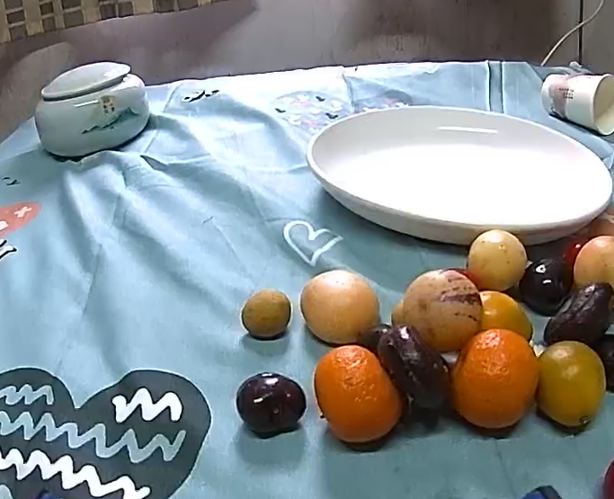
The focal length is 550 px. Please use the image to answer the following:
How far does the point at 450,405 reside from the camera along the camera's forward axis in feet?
0.851

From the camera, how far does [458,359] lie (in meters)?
0.246

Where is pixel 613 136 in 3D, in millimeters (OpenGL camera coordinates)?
(356, 143, -568)

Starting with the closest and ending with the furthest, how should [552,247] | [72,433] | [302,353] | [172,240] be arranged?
1. [72,433]
2. [302,353]
3. [552,247]
4. [172,240]

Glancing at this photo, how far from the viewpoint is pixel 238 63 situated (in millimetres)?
1222

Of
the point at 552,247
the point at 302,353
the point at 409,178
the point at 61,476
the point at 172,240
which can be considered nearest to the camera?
the point at 61,476

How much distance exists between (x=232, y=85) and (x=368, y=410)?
579 mm

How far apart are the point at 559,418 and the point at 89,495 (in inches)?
8.85

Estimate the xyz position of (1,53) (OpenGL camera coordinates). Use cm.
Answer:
(-73.0, 50.6, -114.4)

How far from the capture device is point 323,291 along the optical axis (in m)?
0.305

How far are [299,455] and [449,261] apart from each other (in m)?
0.175

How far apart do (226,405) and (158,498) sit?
6.3 cm

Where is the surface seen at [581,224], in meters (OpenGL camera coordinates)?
(0.192, 0.023, -0.355)

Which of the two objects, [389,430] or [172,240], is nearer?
[389,430]

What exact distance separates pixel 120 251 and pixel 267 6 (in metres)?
0.939

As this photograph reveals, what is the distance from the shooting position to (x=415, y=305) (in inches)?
10.52

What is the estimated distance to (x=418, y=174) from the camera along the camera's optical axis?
0.473 metres

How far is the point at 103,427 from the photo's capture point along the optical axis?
0.848 feet

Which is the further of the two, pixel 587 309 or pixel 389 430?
pixel 587 309

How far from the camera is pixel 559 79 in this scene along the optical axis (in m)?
0.599

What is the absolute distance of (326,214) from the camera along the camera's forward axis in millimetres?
430

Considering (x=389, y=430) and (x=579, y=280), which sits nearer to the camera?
(x=389, y=430)

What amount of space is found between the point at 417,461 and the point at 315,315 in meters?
0.101
